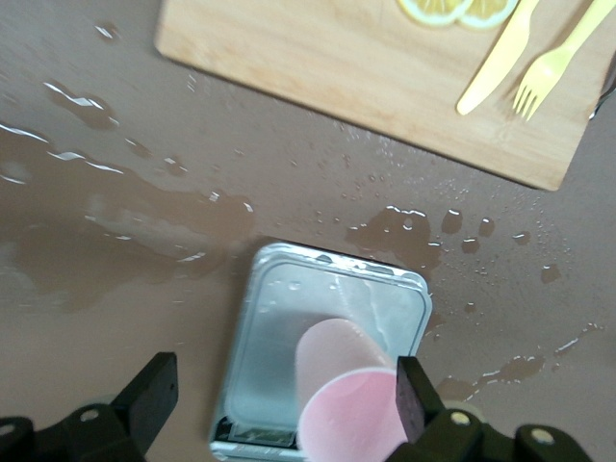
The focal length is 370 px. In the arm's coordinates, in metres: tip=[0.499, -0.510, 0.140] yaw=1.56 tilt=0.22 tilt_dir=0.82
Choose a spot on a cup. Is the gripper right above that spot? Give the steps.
Cup: pixel (349, 419)
Where the gripper would land: (271, 285)
Offset right in the image ≈ 0.037 m
Offset up in the image ≈ -0.053 m
Image right, in the arm's axes = (cos(yaw), sin(yaw)) = (cos(1.56), sin(1.56)) = (0.011, 1.000)
Image up, in the arm's axes = (-sin(yaw), cos(yaw)) = (-1.000, 0.011)
Move = offset right · image right + offset up · image up = 0.037 · (0.011, 1.000) + (-0.053) · (-1.000, 0.011) = (0.053, 0.036) m
New position = tip + move = (0.499, -0.510) + (0.053, 0.036) = (0.552, -0.474) m
Length of the move = √(0.053² + 0.036²) = 0.064 m
Lined up (within 0.02 m)? 0.064 ≥ 0.02, so no
